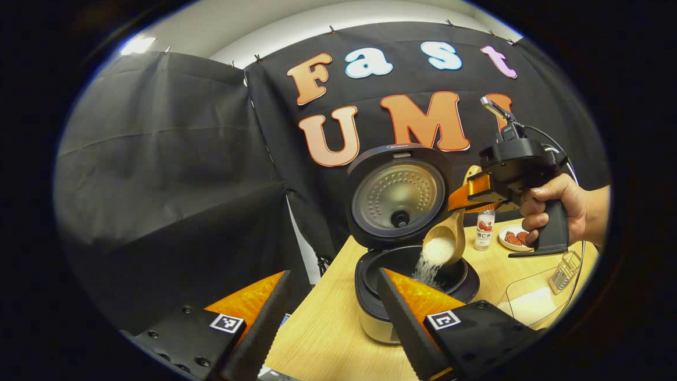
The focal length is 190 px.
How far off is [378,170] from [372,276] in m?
0.236

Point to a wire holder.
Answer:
(563, 272)

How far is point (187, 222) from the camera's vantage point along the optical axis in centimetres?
50.8

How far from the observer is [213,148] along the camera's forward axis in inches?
26.82

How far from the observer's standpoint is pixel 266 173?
3.237 ft

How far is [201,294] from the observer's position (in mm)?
469

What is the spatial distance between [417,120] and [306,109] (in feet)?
1.892

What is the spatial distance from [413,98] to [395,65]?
0.727ft

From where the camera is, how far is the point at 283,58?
850 mm

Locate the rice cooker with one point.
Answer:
(383,327)

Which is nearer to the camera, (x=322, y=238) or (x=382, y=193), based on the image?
(x=382, y=193)

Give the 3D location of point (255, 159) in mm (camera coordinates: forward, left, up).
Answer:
(925, 447, 197)

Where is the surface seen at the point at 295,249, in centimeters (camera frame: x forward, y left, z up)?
(110.3, 27.3, -42.4)

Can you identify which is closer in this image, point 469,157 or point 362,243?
point 362,243

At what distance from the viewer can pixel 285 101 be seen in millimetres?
931

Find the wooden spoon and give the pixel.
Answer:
[444, 243]

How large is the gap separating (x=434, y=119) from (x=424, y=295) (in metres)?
0.812

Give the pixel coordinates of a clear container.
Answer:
(529, 301)

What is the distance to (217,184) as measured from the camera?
2.212 feet

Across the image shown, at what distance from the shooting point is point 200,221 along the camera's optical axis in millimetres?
561

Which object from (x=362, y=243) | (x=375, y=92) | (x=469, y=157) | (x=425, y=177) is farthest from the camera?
(x=375, y=92)
